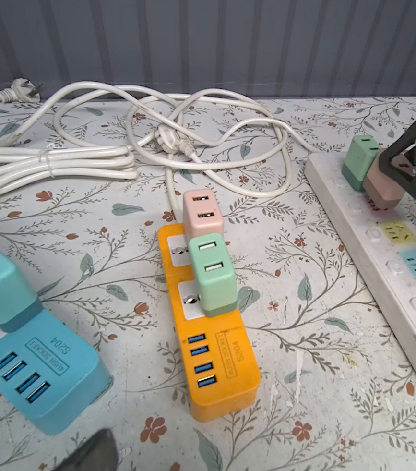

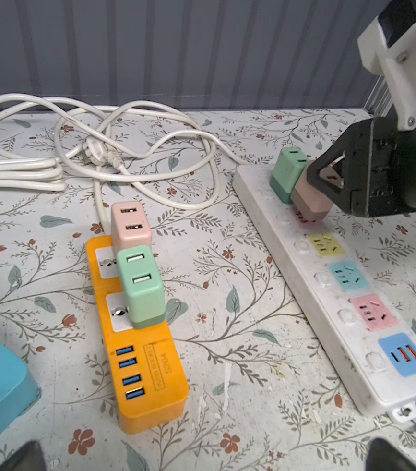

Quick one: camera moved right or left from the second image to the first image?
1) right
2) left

2

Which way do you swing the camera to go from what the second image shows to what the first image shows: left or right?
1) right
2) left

2

